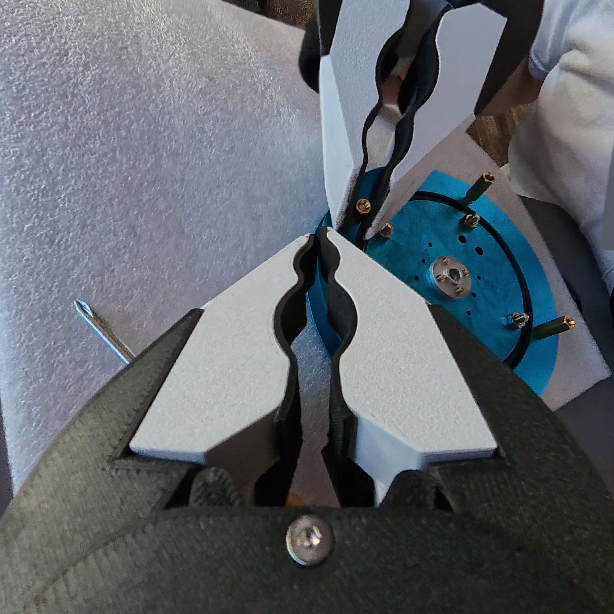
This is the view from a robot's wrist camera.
How far away does the spot at 35,129 sit from the point where this was shot?
13.9 cm or so.
How far away does the spot at 67,414 sit from the point where this was shot?
12.2 cm or so.
How far away does the spot at 303,265 sit from the point where this was shot?
11.8 cm or so.
